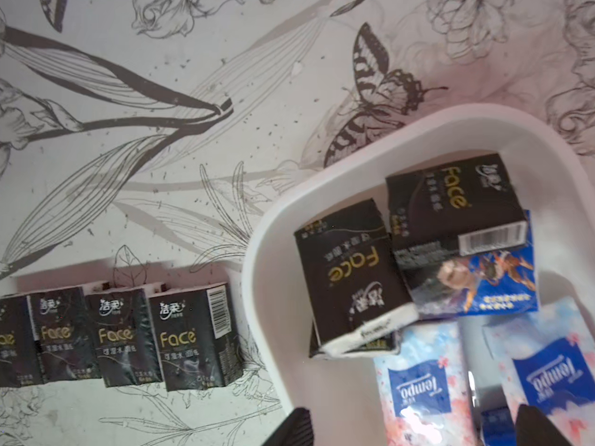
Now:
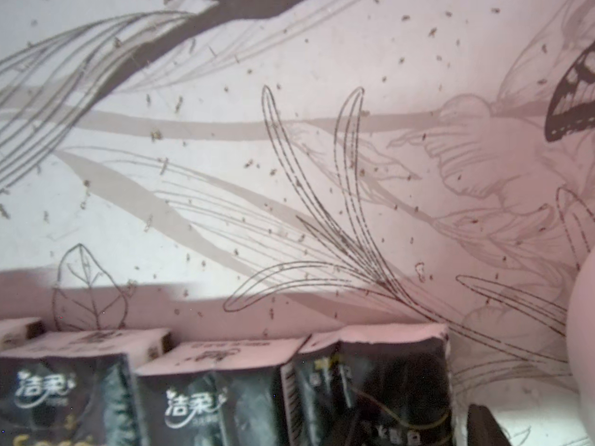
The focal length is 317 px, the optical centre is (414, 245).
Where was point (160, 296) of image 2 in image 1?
[160, 267]
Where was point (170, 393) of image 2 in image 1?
[161, 303]
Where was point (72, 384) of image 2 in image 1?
[122, 303]
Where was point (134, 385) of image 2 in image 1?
[147, 303]
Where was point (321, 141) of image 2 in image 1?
[226, 187]
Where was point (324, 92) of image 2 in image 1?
[226, 164]
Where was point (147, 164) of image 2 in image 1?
[152, 204]
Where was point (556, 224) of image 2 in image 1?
hidden
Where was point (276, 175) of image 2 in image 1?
[208, 204]
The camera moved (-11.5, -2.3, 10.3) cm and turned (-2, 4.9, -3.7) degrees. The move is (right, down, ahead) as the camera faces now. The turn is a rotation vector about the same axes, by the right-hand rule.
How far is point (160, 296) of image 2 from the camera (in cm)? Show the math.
Same point in image 1: (160, 267)
Lens distortion: small
Corrected for the turn = (160, 267) rotated by (2, -4.9, 3.7) degrees = (112, 239)
Shift in y = 239 − 296 = -57 px
Pixels from centre = 239 − 245 = -6 px
Depth = (focal length × move down − pixels from centre × move ahead) / shift = (317 × (-2.3) − (-6) × 10.3) / (-57) = (-729.1 − (-61.8)) / (-57) = -667.3 / (-57) = 11.7 cm
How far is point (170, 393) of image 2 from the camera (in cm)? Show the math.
Same point in image 1: (161, 303)
Lens distortion: small, but non-square pixels can throw off triangulation
Depth ≈ 9.2 cm
